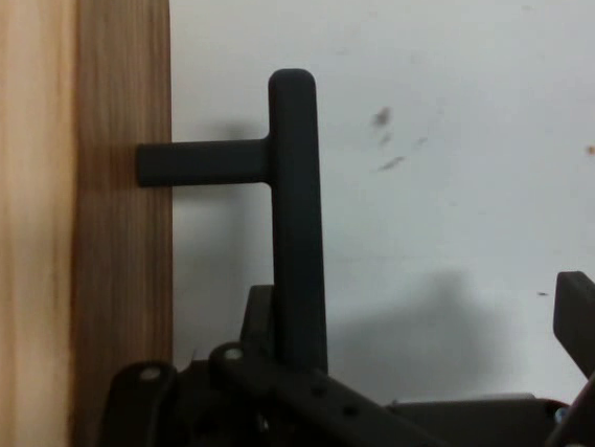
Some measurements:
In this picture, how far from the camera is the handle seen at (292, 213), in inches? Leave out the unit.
6.6
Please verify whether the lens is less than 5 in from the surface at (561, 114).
No.
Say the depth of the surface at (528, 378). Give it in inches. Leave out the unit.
9.6
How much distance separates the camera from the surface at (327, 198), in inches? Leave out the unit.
10.0
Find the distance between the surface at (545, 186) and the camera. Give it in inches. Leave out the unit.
10.0
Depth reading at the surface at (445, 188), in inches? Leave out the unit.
10.0
